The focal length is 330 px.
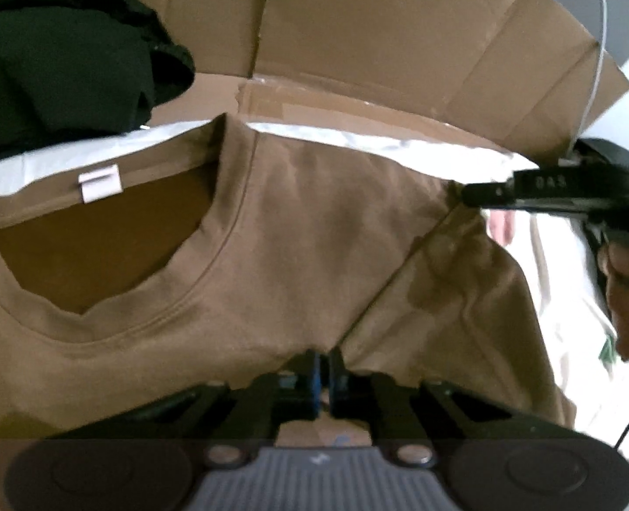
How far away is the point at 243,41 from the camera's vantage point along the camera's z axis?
258 mm

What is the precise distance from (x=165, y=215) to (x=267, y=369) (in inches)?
4.00

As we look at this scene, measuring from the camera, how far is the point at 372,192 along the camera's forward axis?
211 mm

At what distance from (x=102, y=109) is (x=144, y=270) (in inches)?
4.89

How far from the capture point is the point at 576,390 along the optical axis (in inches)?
8.34

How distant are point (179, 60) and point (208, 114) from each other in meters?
0.061

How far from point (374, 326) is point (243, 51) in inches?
10.94

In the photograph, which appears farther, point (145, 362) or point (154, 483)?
point (145, 362)

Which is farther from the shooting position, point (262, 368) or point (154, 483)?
point (262, 368)

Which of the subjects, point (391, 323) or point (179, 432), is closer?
point (179, 432)

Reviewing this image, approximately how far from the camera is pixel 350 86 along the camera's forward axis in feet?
1.011

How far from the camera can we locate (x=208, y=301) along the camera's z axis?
0.156 metres

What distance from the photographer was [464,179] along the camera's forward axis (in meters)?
0.275

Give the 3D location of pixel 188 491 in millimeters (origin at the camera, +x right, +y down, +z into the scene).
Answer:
(-22, 39, 41)

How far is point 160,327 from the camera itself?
0.142m

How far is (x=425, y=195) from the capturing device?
0.227m

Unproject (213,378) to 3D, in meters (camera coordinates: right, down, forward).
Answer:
(-0.048, 0.057, 0.141)
